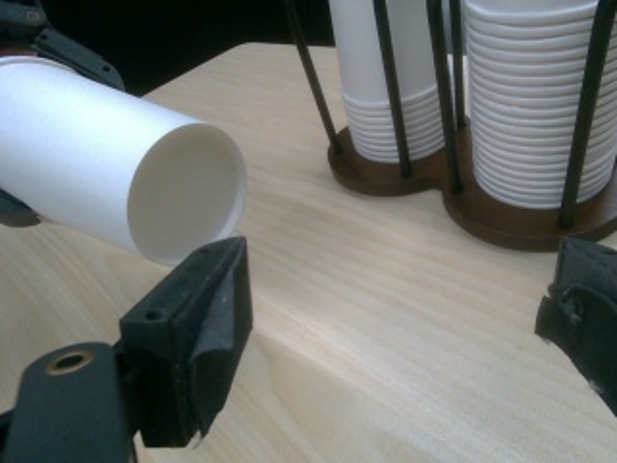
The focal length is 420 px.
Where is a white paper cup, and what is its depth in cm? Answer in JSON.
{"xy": [128, 172], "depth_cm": 13.4}
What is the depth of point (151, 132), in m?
0.140
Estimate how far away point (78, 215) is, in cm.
14.6
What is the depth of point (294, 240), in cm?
26.8
